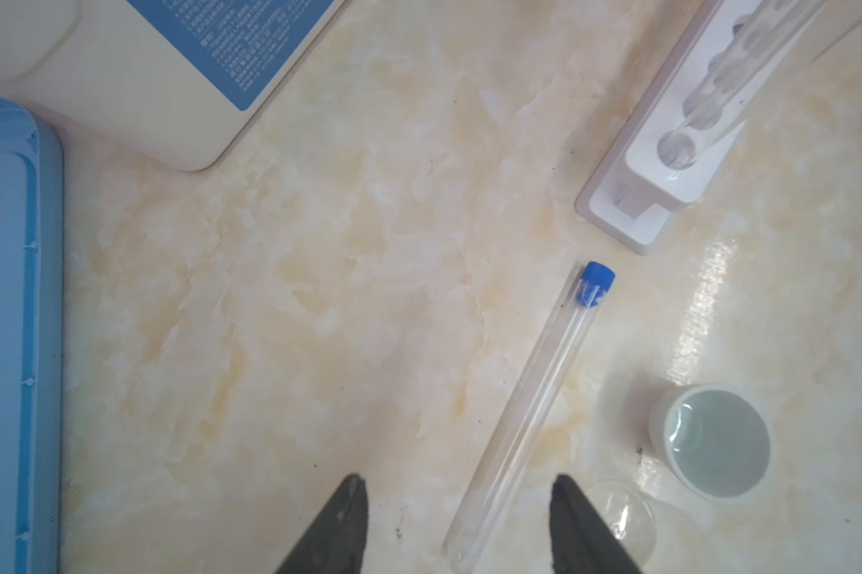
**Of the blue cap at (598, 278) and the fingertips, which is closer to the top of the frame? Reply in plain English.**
The blue cap at (598, 278) is closer to the top edge than the fingertips.

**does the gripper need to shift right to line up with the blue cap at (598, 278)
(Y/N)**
Y

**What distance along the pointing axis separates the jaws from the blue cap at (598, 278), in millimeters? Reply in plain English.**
Ignoring sideways offset, the blue cap at (598, 278) is ahead of the fingertips along the gripper's axis by 117 mm.

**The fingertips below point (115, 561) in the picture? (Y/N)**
N.

